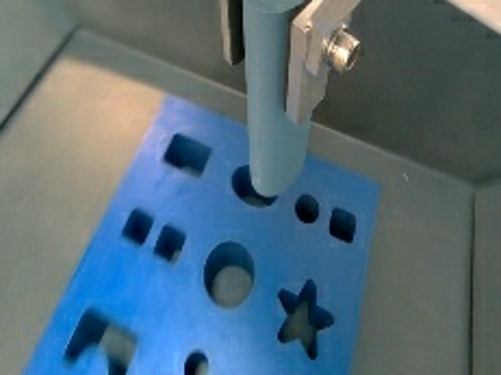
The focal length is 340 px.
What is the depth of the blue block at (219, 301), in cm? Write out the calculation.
Actual span ≈ 22.7 cm
Edge pixels: (90, 246), (351, 358)
Span in pixels = sqrt((351 - 90)^2 + (358 - 246)^2) = 284 px
Depth = focal length * actual span / span in pixels = 340 * 22.7 / 284 = 27.2 cm
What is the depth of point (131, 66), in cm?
44.8
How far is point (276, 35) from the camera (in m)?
0.118
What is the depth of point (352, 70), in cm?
36.2
